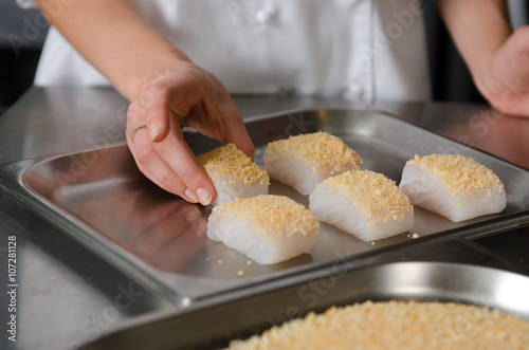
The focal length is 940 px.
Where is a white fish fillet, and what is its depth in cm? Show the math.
Pixel: (265, 228)
Edges: (207, 222), (316, 234)
Apparent size = sqrt((316 - 207)**2 + (234 - 222)**2) = 110 px
Physical size ~ 6.8 cm
Depth = focal length * physical size / apparent size = 940 * 6.8 / 110 = 58.1 cm
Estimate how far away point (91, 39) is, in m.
0.781
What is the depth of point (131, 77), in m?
0.740
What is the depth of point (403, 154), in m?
0.749
